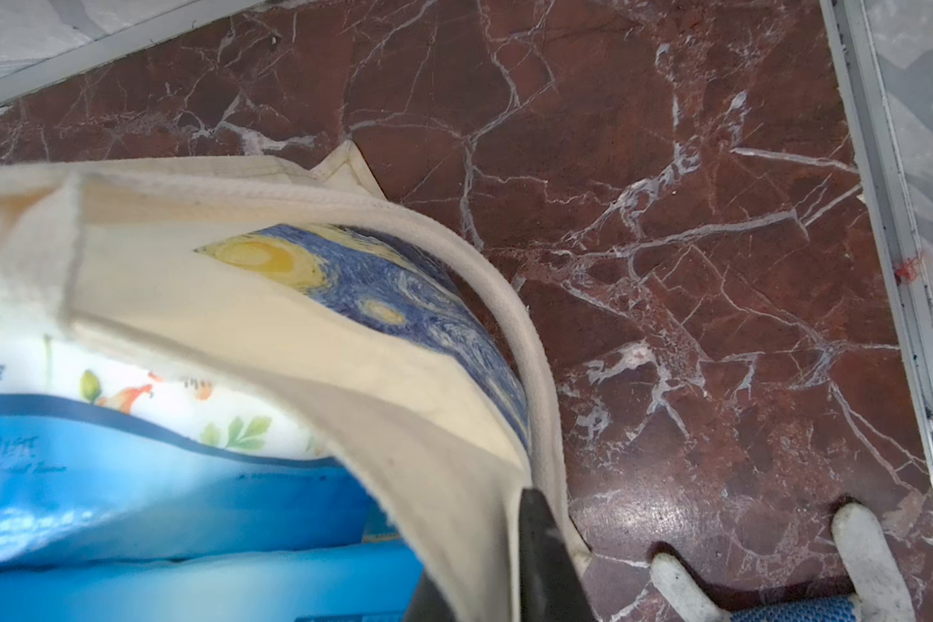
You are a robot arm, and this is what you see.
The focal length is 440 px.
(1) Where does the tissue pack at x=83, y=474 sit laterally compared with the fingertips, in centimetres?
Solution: left: 11.7 cm
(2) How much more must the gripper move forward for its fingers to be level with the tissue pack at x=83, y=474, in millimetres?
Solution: approximately 22 mm
